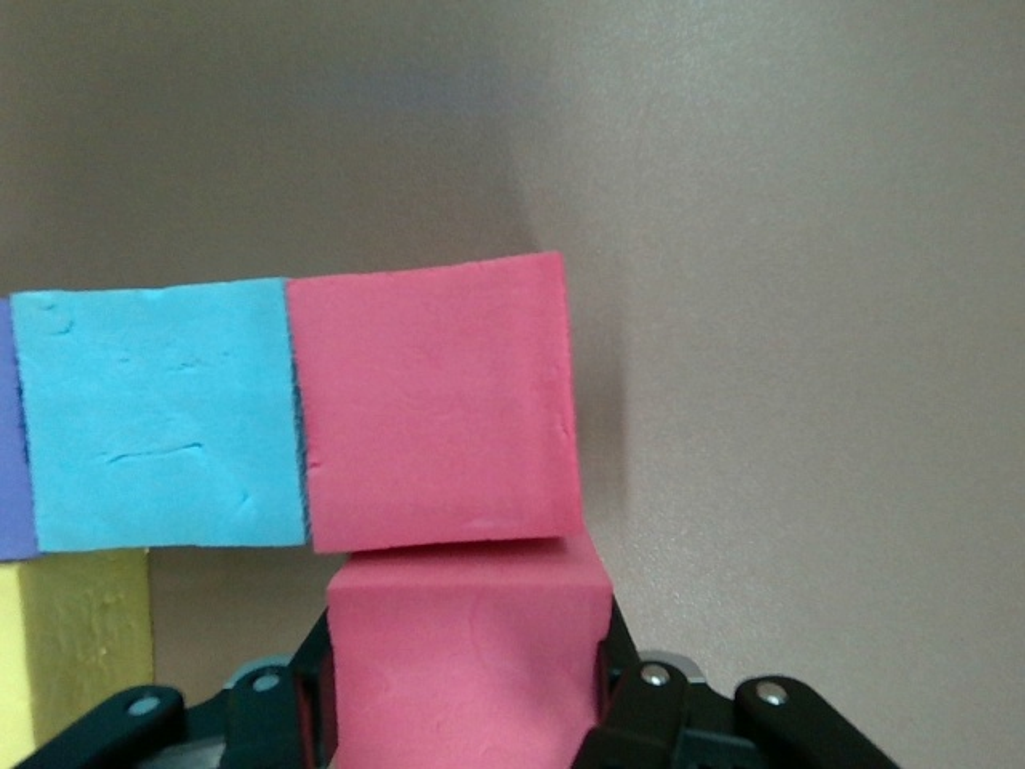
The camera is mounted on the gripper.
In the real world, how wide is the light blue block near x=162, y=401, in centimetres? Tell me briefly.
Something like 5.8cm.

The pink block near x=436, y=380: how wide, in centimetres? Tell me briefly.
5.7cm

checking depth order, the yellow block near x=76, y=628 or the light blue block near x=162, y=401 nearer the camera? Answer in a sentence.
The light blue block is nearer the lens.

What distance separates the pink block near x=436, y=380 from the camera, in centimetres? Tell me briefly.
Around 13.1cm.

